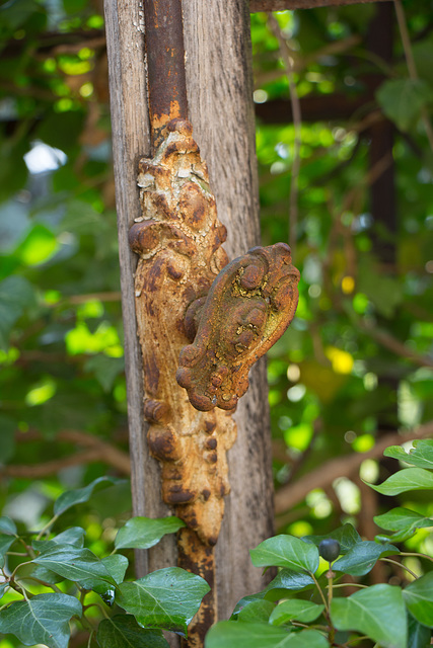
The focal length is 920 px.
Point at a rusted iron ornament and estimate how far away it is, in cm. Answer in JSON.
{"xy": [200, 325], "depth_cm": 35.9}
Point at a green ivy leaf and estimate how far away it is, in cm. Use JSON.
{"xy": [163, 598], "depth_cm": 35.6}
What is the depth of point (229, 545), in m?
0.44
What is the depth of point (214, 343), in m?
0.36
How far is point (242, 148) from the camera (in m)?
0.43
